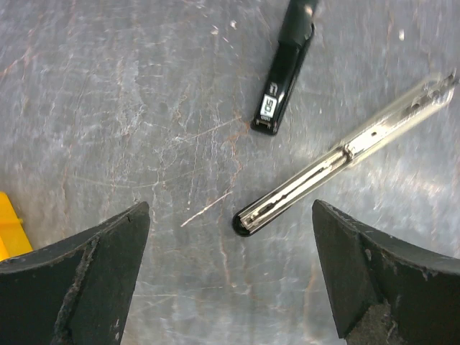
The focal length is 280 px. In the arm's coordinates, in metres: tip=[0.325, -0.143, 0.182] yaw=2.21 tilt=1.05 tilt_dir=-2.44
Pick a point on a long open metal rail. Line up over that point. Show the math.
Long open metal rail: at (345, 154)
Going straight down, the gripper lands at: (246, 216)
Gap right in the image ≈ 0.104 m
Gap up in the image ≈ 0.062 m
Image right, in the arm's axes = (cos(yaw), sin(yaw)) = (cos(2.21), sin(2.21)) = (-0.597, 0.803)
Image up, in the arm's axes = (-sin(yaw), cos(yaw)) = (-0.803, -0.597)
Move = gap right × image right + gap up × image up = 0.104 × (-0.597, 0.803) + 0.062 × (-0.803, -0.597) = (-0.112, 0.046) m
Target = tip + move = (0.325, -0.143) + (-0.112, 0.046) = (0.213, -0.097) m
Length of the move = √((-0.112)² + 0.046²) = 0.121 m
Lined up before the move (within 0.02 m)? 0.121 ≥ 0.02, so no
